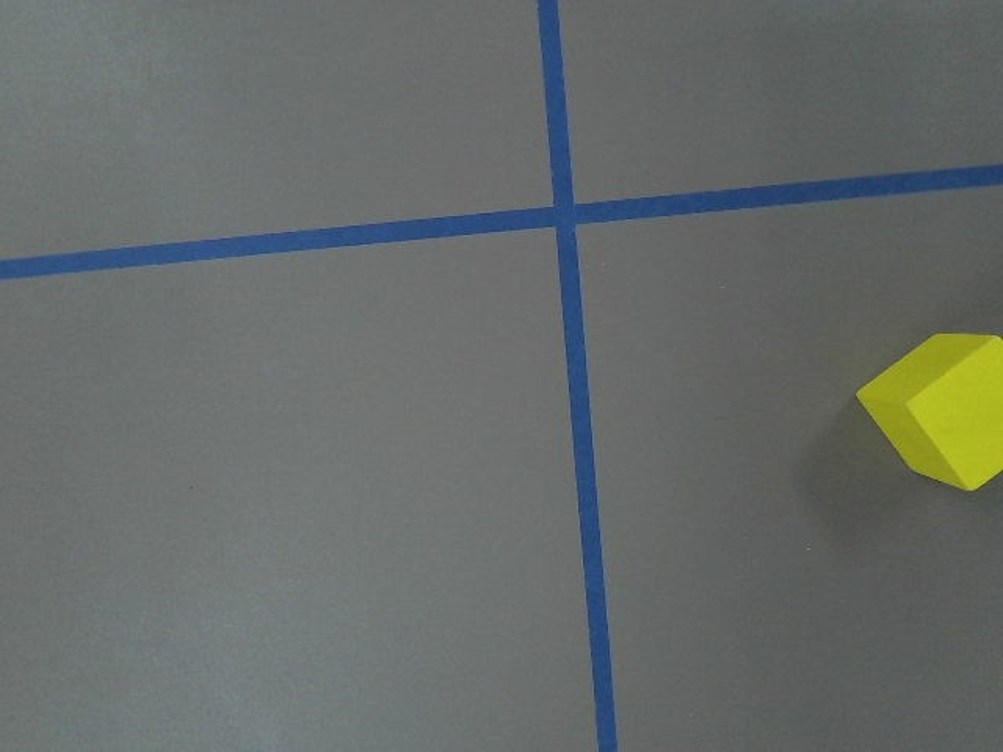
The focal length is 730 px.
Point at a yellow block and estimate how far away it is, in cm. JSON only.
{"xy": [941, 411], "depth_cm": 31.5}
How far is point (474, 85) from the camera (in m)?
0.362
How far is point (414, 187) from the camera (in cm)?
36.7
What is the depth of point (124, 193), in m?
0.375
